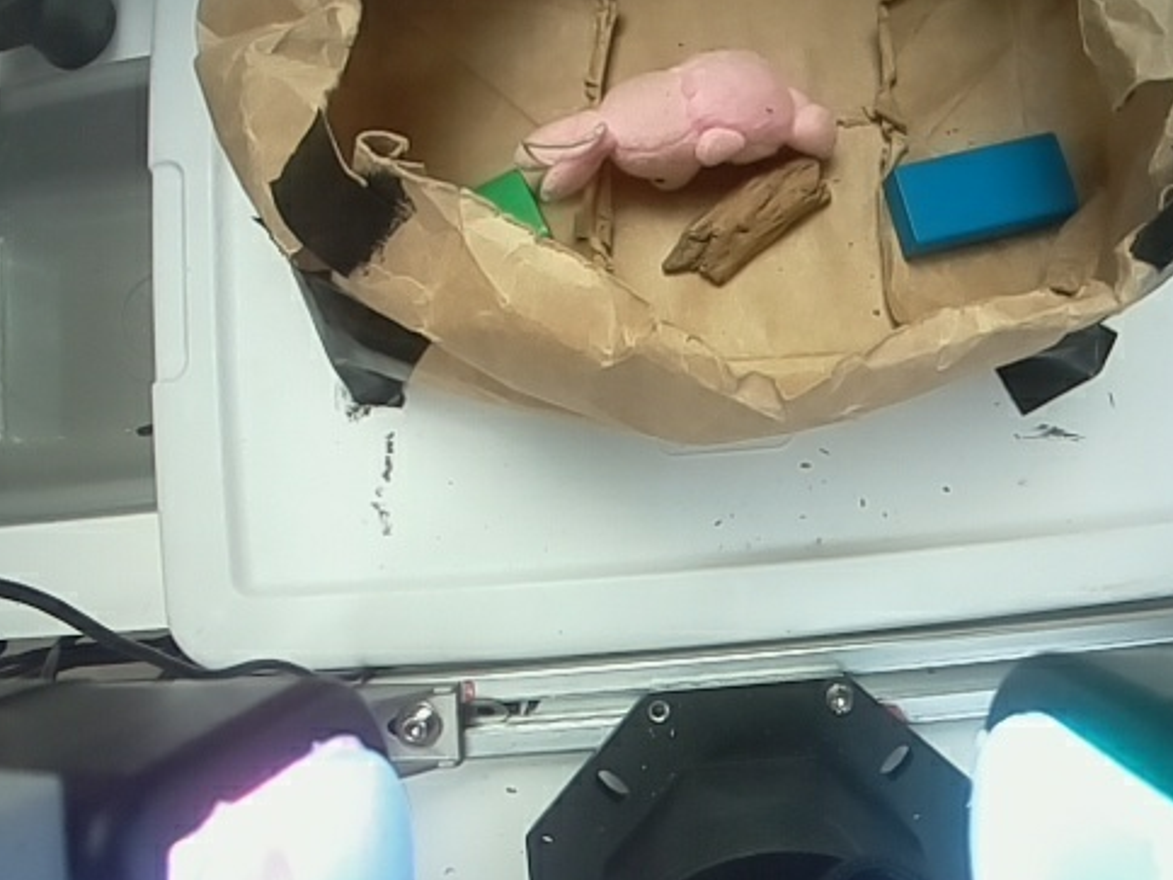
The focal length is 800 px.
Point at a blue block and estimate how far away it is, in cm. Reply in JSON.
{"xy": [982, 190], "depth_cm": 27.0}
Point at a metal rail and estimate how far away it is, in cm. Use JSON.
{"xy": [893, 658], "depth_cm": 27.0}
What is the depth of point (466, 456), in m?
0.287
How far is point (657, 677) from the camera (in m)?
0.274
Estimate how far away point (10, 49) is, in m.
0.316
